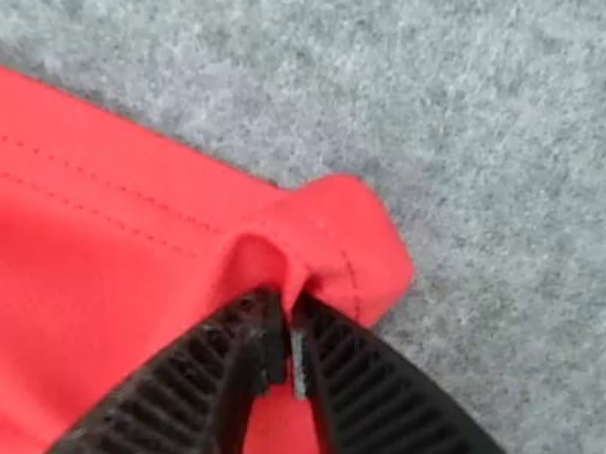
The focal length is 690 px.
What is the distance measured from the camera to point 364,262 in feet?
0.421

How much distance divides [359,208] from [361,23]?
0.110 feet

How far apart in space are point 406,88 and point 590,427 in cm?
8.3

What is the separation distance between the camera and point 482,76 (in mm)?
129

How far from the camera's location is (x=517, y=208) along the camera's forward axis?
0.135 m

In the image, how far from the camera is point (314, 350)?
0.379 feet

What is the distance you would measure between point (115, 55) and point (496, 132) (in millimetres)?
72

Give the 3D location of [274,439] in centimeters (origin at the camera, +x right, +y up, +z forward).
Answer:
(-0.6, -4.3, 13.8)

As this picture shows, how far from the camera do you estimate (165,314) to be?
13.3 centimetres

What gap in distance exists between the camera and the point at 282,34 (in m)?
0.125

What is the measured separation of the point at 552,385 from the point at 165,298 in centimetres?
8.2

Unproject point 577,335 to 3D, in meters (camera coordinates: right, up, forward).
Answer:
(0.057, -0.022, 0.142)

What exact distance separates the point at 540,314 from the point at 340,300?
0.139 ft

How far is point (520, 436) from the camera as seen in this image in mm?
146

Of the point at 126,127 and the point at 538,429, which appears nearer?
the point at 126,127

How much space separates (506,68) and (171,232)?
0.070 m

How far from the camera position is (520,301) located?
139 millimetres

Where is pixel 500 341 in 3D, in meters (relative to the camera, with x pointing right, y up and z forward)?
(0.041, -0.024, 0.141)

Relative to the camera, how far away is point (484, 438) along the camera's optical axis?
0.304 feet

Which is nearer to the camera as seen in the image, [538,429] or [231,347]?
[231,347]
